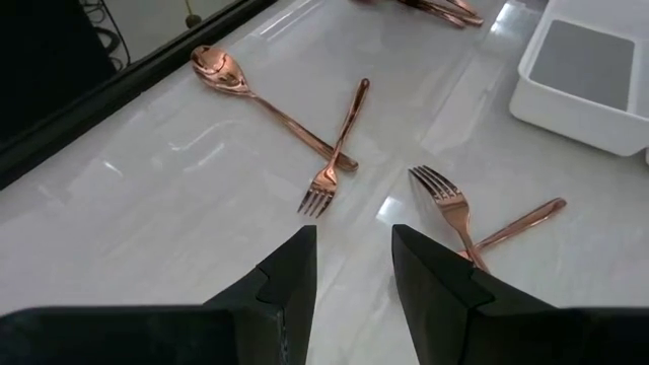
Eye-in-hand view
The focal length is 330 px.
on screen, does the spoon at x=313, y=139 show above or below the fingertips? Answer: above
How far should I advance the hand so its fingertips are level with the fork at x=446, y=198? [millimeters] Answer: around 130 mm
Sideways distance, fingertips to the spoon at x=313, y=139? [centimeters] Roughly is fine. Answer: 2 cm to the left
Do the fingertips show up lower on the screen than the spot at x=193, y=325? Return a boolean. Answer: false
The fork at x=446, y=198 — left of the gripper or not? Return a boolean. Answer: false
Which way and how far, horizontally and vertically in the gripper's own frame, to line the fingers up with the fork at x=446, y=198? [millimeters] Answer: 78 mm to the right, then 37 mm down
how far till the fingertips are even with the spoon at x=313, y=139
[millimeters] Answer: around 192 mm
